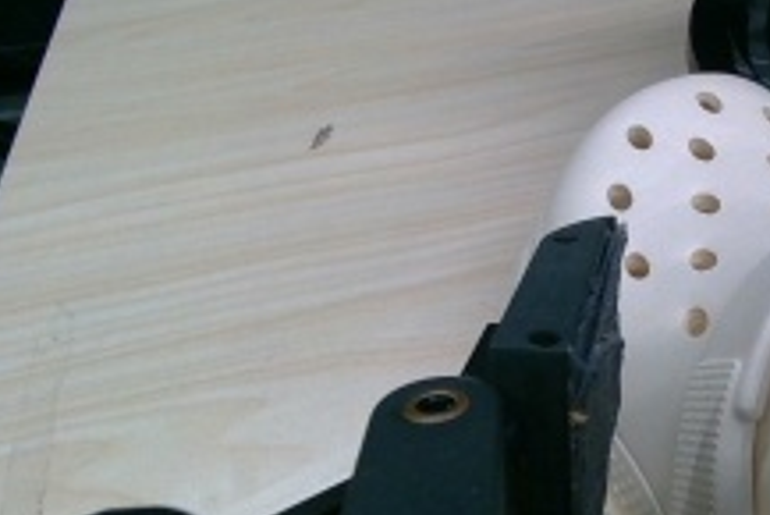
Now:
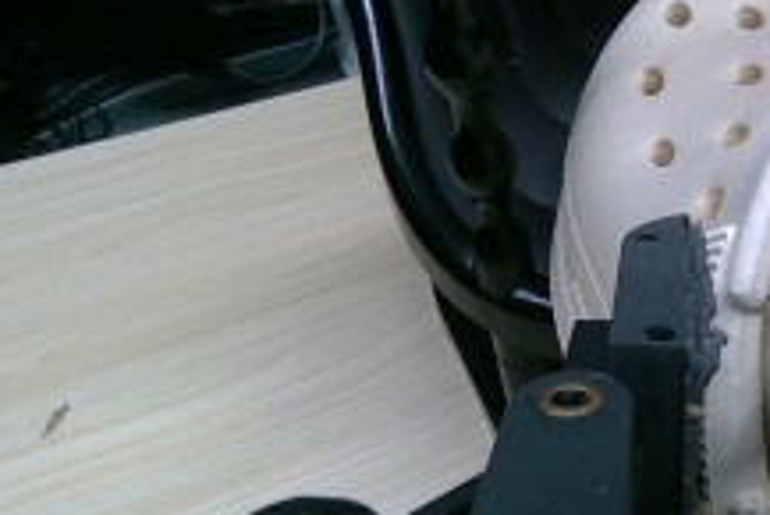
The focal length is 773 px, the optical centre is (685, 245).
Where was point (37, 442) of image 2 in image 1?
[305, 152]
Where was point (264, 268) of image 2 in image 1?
[511, 36]
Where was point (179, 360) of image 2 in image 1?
[436, 102]
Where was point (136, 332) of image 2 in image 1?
[390, 74]
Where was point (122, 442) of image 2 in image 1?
[389, 162]
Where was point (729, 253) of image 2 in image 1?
moved
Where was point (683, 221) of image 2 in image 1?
moved
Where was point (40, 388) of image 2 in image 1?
[302, 109]
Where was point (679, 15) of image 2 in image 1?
moved
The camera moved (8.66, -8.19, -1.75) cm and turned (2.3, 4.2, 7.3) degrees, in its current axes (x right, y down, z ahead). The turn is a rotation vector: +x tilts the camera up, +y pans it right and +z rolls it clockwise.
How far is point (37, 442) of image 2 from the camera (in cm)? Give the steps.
In image 1: (305, 152)
Lens distortion: too large to triangulate
Estimated depth ≈ 30.3 cm
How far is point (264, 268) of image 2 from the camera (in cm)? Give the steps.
In image 1: (511, 36)
Lens distortion: small
Without the rotation = (511, 36) rotated by (-2.3, -4.2, -7.3) degrees = (429, 93)
Shift in y = 93 − 268 = -175 px
Pixels from centre = 93 − 245 = -152 px
Depth = (focal length × move down − pixels from centre × move ahead) ÷ shift = (773 × (-8.19) − (-152) × (-1.75)) ÷ (-175) = (-6330.87 − 266) ÷ (-175) = -6596.87 ÷ (-175) = 37.7 cm
